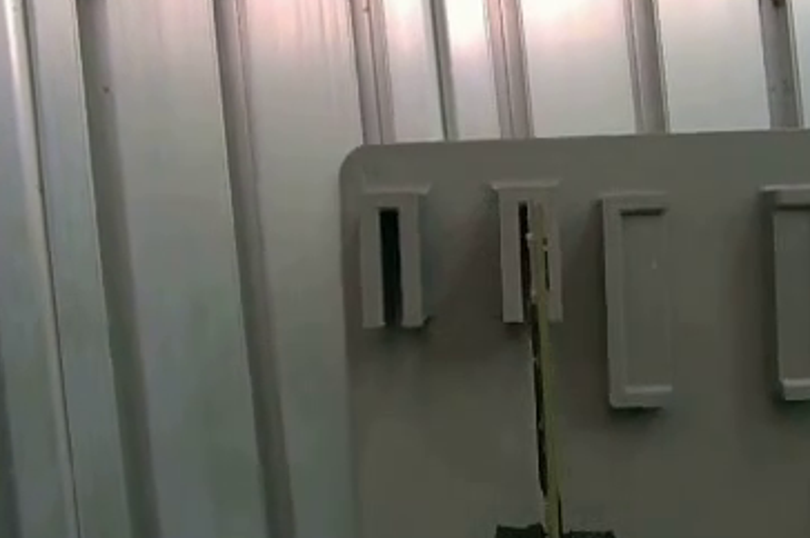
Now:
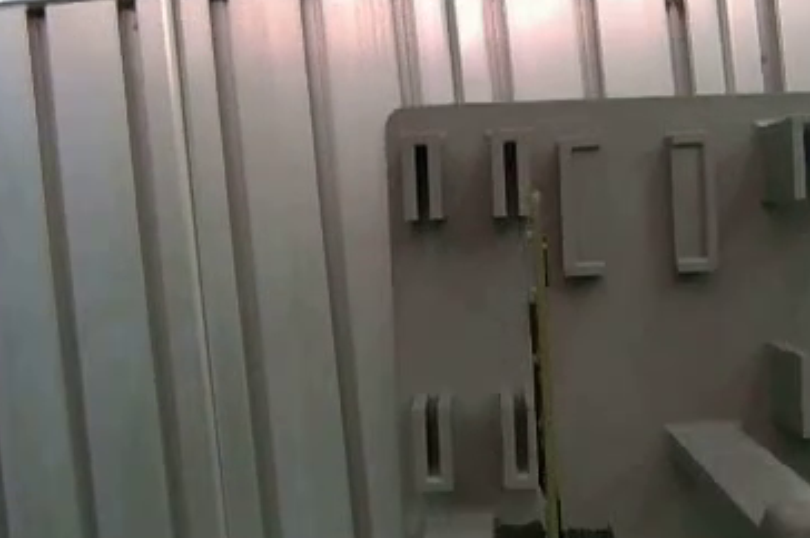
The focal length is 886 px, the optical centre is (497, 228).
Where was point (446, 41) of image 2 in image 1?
[429, 40]
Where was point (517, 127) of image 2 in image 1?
[537, 180]
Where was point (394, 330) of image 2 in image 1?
[352, 482]
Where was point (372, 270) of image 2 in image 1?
[319, 389]
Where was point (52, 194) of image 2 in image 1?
out of view
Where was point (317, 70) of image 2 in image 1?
[238, 88]
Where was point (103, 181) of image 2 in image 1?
out of view
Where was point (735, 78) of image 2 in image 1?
out of view
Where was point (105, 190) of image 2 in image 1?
out of view
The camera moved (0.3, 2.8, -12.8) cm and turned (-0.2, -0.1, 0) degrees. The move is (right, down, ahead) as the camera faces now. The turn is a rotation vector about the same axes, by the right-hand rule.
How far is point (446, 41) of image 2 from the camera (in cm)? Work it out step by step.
In image 1: (429, 40)
Lens distortion: small
Corrected for the turn = (429, 40) rotated by (0.2, 0.1, 0) degrees = (431, 37)
Parallax in x = 431 - 446 = -15 px
Pixels from centre = 431 - 497 = -66 px
Depth = (focal length * move right - pixels from centre * move ahead) / parallax = (886 * 0.3 - (-66) * (-12.8)) / (-15) = (265.8 - 844.8) / (-15) = -579 / (-15) = 38.6 cm
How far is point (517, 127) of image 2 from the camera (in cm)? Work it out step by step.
In image 1: (537, 180)
Lens distortion: small
Corrected for the turn = (537, 180) rotated by (0.2, 0.1, 0) degrees = (539, 177)
Parallax in y = 177 - 127 = 50 px
Pixels from centre = 177 - 228 = -51 px
Depth = (focal length * move down - pixels from centre * move ahead) / parallax = (886 * 2.8 - (-51) * (-12.8)) / 50 = (2480.8 - 652.8) / 50 = 1828 / 50 = 36.6 cm
